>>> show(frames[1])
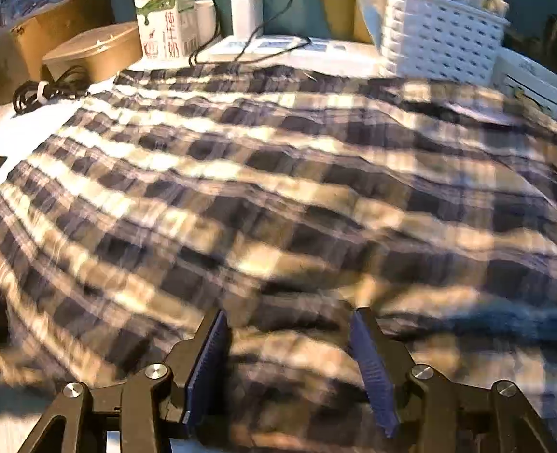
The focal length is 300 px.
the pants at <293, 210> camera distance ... 14.3 cm
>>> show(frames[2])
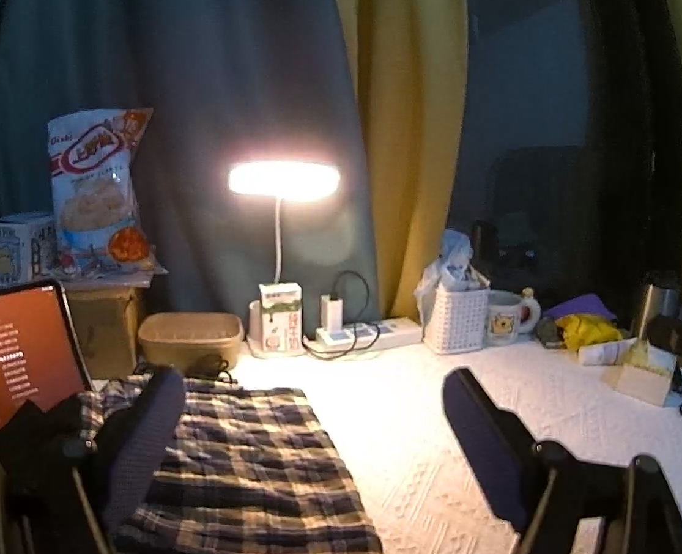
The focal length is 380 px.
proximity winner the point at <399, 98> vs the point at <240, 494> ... The point at <240, 494>
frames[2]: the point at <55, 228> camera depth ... 49.4 cm
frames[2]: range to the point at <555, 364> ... 57.0 cm
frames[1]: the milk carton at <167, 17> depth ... 27.1 cm
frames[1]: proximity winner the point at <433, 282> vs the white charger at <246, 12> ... The point at <433, 282>
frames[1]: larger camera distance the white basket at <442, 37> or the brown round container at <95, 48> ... The brown round container
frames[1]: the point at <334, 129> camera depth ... 18.1 cm
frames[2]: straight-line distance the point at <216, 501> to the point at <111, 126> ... 58.7 cm
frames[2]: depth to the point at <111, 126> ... 51.4 cm
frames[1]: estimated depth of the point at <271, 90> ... 21.8 cm
